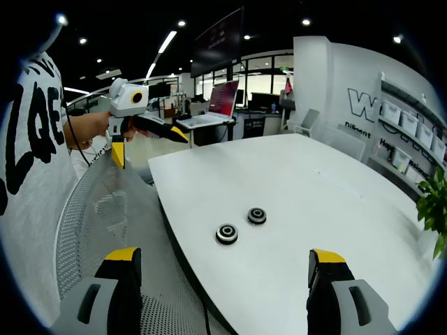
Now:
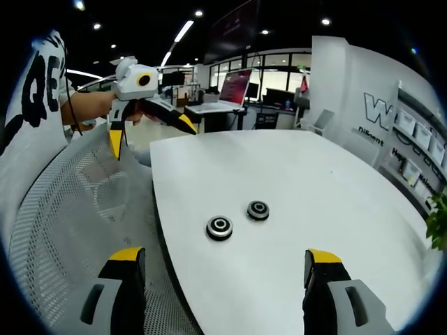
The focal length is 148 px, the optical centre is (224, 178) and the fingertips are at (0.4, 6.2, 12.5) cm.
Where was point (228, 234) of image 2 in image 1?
[234, 239]
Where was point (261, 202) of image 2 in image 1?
[259, 209]
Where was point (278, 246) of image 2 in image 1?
[278, 246]
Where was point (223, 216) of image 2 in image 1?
[229, 224]
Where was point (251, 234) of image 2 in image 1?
[254, 237]
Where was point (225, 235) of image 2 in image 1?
[232, 239]
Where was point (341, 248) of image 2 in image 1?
[338, 244]
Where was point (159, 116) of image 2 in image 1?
[152, 130]
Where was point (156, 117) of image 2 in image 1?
[148, 131]
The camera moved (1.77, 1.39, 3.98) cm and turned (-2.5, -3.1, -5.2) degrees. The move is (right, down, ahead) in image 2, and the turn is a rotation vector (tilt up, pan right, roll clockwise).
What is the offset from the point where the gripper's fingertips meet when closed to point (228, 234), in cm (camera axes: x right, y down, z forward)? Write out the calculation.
Same point in image 1: (234, 239)
Lens distortion: small
With the camera's turn undone = (234, 239) rotated by (2.5, 3.1, 5.2) degrees = (237, 233)
Disparity in x = 237 - 228 = 9 px, too small to triangulate
Depth by eye: about 22.2 cm
Right of the camera: about 0.6 cm
Down from the camera: about 9.0 cm
From the fingertips = (right, down, depth) - fingertips = (0.6, 9.0, 22.2) - (0.4, 6.2, 12.5) = (0.2, 2.8, 9.7) cm
Between the fingers? no
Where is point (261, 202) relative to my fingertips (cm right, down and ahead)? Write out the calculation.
Same point in image 1: (259, 209)
Lens distortion: small
With the camera's turn undone = (259, 209) rotated by (2.5, 3.1, 5.2) degrees = (265, 206)
Disparity in x = 265 - 261 = 4 px, too small to triangulate
Depth by eye: about 28.1 cm
Right of the camera: about 7.2 cm
Down from the camera: about 4.8 cm
From the fingertips = (right, down, depth) - fingertips = (7.2, 4.8, 28.1) - (0.4, 6.2, 12.5) = (6.8, -1.4, 15.6) cm
Between the fingers? no
